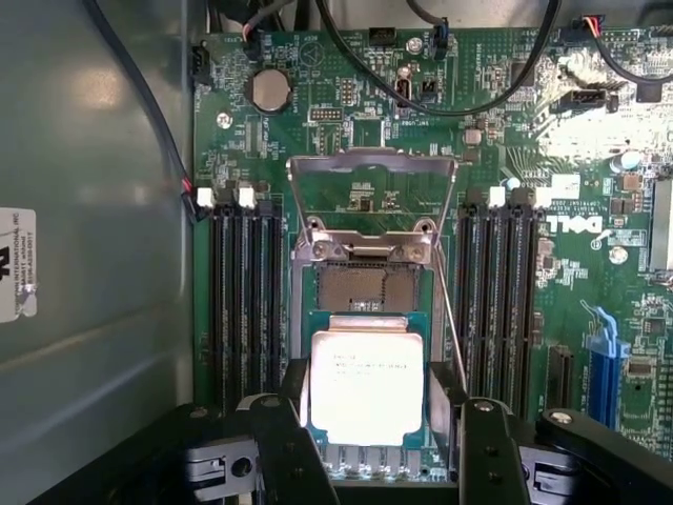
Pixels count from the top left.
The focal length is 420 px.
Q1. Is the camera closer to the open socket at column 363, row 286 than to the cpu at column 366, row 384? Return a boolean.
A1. false

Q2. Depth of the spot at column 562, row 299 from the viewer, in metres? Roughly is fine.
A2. Somewhere near 0.21 metres.

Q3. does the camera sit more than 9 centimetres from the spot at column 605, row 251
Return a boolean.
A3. true

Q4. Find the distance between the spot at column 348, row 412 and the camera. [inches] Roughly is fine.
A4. 6 inches from the camera.

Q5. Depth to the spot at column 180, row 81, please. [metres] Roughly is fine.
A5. 0.20 metres or so.

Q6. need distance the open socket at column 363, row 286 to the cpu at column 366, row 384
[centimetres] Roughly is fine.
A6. Close to 7 centimetres.

